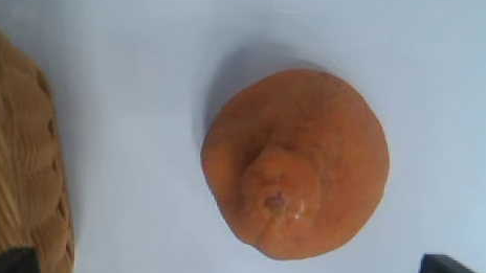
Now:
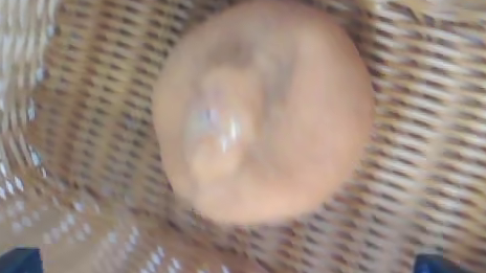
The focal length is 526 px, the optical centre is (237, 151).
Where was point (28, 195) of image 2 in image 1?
out of view
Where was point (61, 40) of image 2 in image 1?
out of view
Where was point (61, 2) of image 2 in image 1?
out of view
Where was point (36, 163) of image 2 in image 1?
out of view
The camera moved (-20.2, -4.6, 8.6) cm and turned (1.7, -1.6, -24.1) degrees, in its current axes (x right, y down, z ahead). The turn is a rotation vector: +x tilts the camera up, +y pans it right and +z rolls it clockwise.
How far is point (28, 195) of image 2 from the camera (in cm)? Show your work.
Match in image 1: out of view, so can't triangulate
Depth by eye: about 25.1 cm
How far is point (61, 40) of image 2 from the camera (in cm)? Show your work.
Match in image 1: out of view, so can't triangulate
Depth by eye: about 24.8 cm
